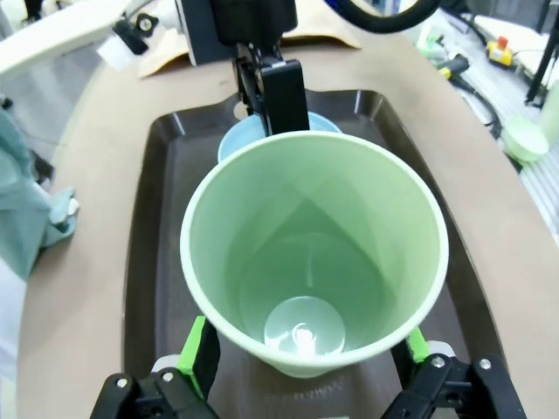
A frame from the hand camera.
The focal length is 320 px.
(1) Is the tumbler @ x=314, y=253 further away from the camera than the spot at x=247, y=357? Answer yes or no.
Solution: no
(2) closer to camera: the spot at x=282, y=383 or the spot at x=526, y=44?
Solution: spot at x=282, y=383
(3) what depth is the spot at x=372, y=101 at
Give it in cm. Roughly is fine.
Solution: 37
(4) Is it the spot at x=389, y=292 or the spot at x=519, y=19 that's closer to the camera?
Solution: spot at x=389, y=292
